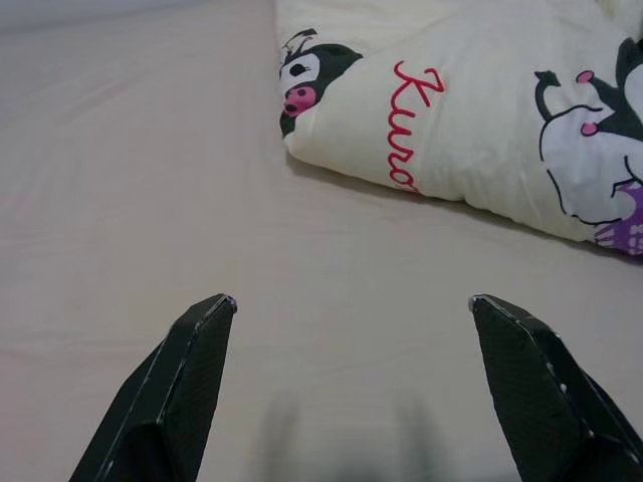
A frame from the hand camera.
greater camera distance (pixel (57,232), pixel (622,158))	pixel (57,232)
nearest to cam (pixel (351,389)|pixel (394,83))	pixel (351,389)
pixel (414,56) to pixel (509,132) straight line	4 inches
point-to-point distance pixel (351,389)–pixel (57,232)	14 inches
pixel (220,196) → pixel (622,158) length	14 inches
